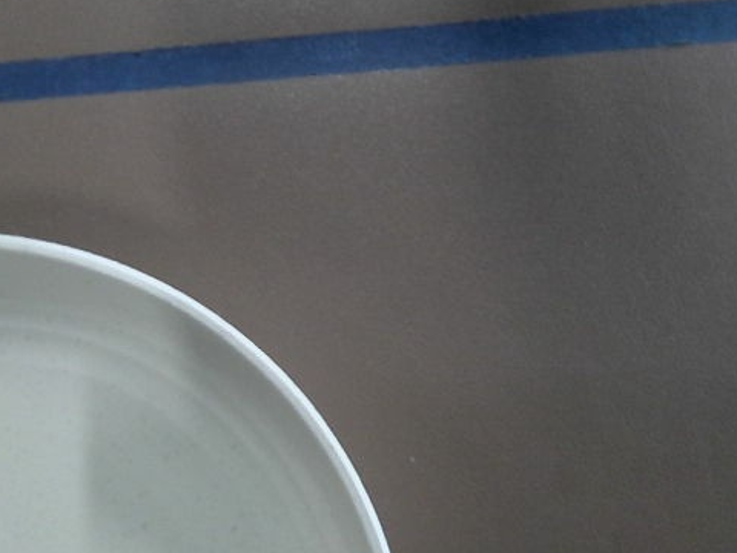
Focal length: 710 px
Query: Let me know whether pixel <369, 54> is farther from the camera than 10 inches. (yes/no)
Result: no
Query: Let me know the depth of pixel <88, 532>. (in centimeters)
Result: I'd say 16.8 centimeters.
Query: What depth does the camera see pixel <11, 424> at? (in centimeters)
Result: Roughly 16.7 centimeters from the viewpoint.
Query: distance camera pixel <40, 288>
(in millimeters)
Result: Estimated at 157 millimeters.
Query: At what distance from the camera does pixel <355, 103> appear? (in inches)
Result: I'd estimate 6.8 inches.
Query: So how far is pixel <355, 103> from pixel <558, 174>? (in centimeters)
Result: 5.1 centimeters or so.
